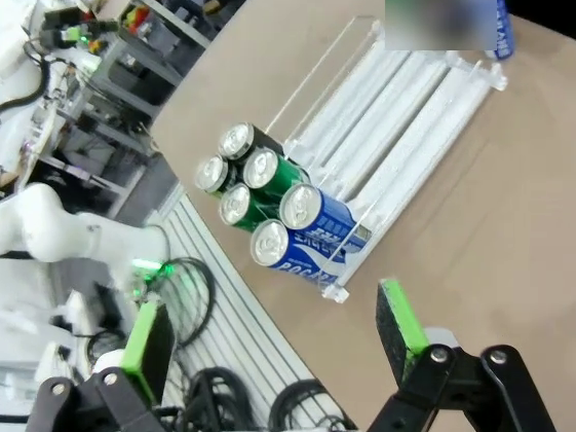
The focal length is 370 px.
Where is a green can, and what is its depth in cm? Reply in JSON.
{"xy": [269, 173], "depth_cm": 43.2}
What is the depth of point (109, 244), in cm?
82.0
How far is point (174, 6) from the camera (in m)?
2.72
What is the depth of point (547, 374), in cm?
31.1
